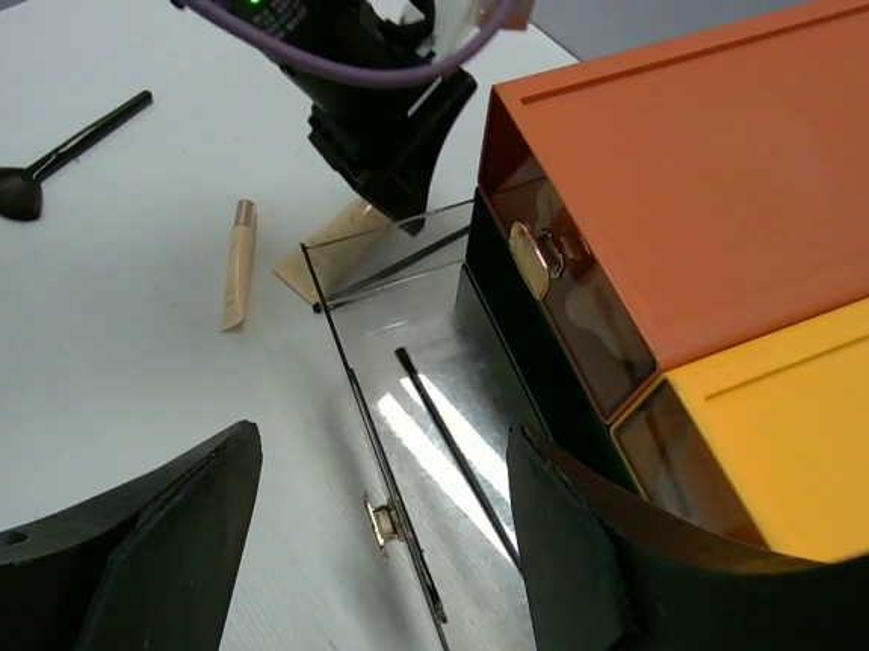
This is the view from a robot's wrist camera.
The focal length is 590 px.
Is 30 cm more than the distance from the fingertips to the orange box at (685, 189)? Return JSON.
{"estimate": true}
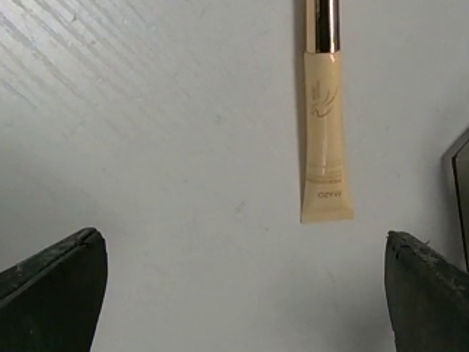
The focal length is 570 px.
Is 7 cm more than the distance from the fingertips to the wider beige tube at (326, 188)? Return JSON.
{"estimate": false}
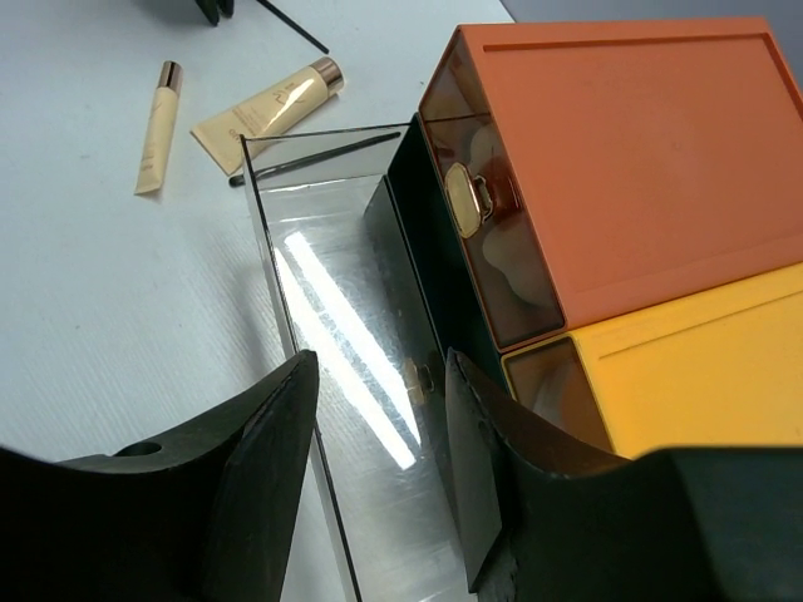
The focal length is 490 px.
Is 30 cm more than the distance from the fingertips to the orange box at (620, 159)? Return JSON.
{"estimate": true}
